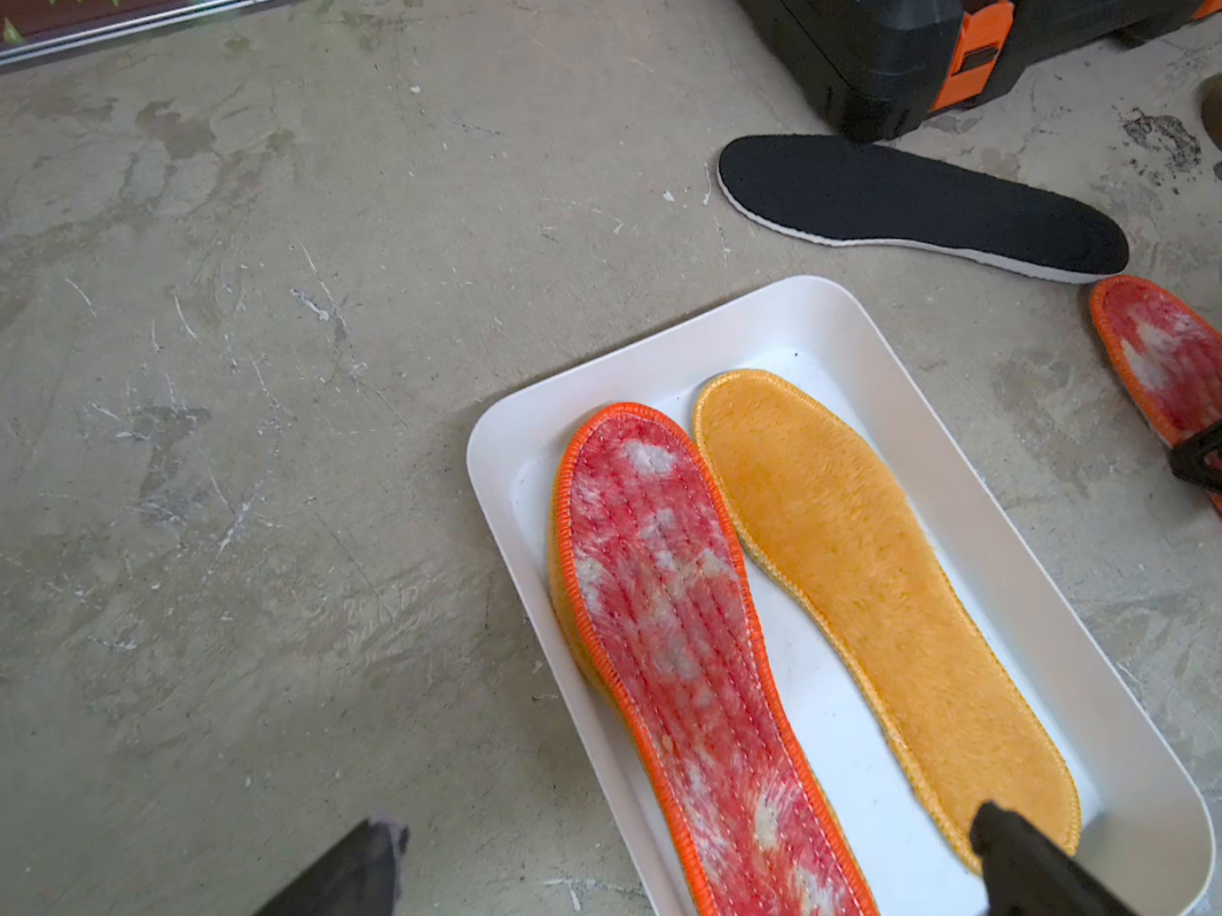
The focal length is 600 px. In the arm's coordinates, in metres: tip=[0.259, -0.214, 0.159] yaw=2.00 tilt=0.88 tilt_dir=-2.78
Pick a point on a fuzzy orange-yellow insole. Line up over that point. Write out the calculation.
Fuzzy orange-yellow insole: at (821, 511)
Spot straight below the gripper: (669, 819)
Gap right in the image ≈ 0.067 m
Gap up in the image ≈ 0.117 m
Image right, in the arm's axes = (cos(yaw), sin(yaw)) = (cos(2.00), sin(2.00)) = (-0.416, 0.909)
Image up, in the arm's axes = (-sin(yaw), cos(yaw)) = (-0.909, -0.416)
Move = gap right × image right + gap up × image up = 0.067 × (-0.416, 0.909) + 0.117 × (-0.909, -0.416) = (-0.134, 0.012) m
Target = tip + move = (0.259, -0.214) + (-0.134, 0.012) = (0.125, -0.202) m
Length of the move = √((-0.134)² + 0.012²) = 0.135 m
Lined up before the move (within 0.02 m)? 0.135 ≥ 0.02, so no
